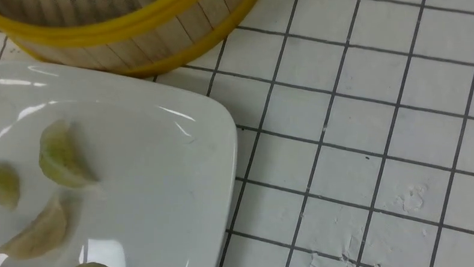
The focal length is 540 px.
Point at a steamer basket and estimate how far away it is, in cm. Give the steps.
Pixel: (137, 44)
Edge pixels: (1, 30), (231, 30)
Span in the image = 231 − 1 = 230 px
Real span ≈ 16.4 cm
Depth = focal length × real span ÷ span in the image = 540 × 16.4 ÷ 230 = 38.5 cm
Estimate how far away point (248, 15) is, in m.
0.426
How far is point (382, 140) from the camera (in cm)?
38.8
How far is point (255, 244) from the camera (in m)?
0.390
